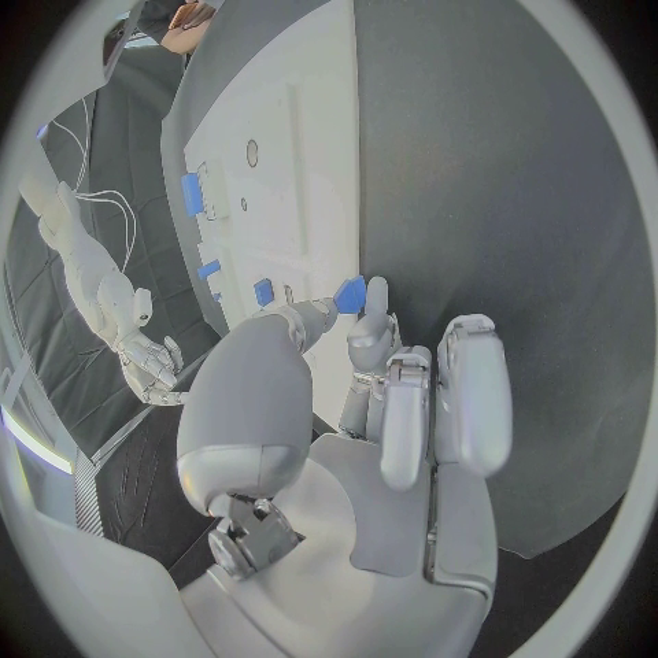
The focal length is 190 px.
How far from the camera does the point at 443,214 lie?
89 mm

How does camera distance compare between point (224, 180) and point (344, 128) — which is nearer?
point (344, 128)

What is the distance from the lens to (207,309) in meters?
0.545

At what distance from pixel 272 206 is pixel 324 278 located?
0.076m

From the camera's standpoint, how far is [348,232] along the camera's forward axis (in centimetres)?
13.3

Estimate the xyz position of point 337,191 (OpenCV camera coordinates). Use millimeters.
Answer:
(4, -81, 121)

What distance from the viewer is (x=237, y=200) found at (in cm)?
18.4

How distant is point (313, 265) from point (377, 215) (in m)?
0.070

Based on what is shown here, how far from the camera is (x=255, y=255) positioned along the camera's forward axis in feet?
0.682

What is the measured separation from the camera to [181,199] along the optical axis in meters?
0.356

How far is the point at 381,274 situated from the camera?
5.36 inches

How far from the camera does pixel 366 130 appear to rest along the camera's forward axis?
3.59 inches

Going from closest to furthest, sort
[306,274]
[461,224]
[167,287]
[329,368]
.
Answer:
[461,224] < [306,274] < [329,368] < [167,287]

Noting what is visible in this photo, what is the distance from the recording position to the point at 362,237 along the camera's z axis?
5.19 inches

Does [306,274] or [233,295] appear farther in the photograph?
[233,295]

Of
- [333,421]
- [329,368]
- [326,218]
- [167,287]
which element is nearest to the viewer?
[326,218]

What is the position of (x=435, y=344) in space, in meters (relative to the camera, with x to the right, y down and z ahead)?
(0.079, 0.009, 0.130)

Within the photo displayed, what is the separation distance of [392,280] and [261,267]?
15.5 cm

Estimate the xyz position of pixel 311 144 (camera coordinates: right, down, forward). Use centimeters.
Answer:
(-1.5, -11.2, 11.3)

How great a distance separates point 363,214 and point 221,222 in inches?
9.46

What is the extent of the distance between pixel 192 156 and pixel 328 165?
321 millimetres

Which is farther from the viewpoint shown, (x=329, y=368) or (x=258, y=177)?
(x=329, y=368)

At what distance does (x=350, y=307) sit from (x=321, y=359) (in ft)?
0.319
